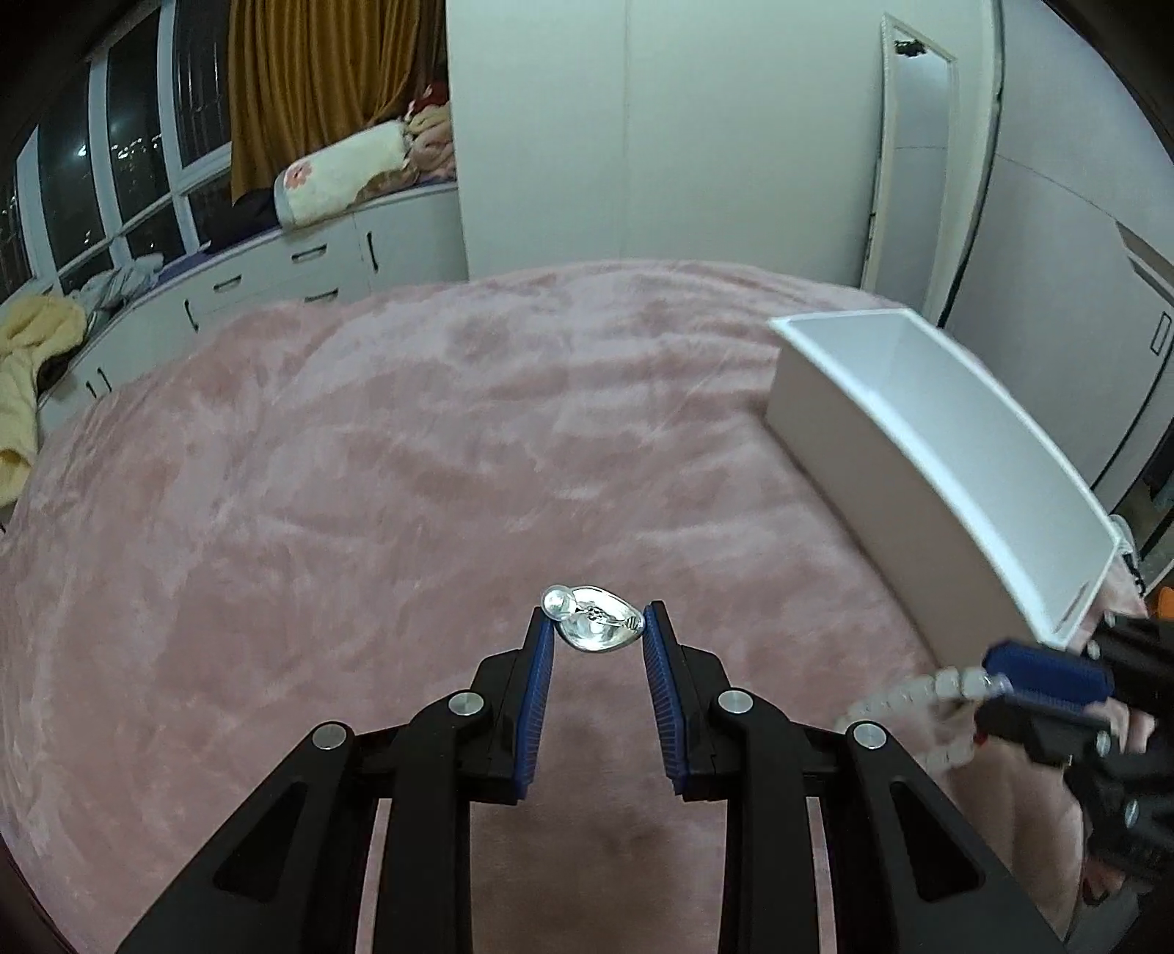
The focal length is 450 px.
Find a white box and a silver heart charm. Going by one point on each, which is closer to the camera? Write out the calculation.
White box: at (960, 518), depth ≈ 17.6 cm
Silver heart charm: at (593, 617), depth ≈ 12.3 cm
Compare the depths: 12.3 < 17.6
Answer: silver heart charm
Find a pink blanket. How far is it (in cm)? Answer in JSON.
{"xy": [287, 531], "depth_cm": 26.2}
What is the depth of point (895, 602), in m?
0.246
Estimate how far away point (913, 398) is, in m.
0.341
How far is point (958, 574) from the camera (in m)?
0.190
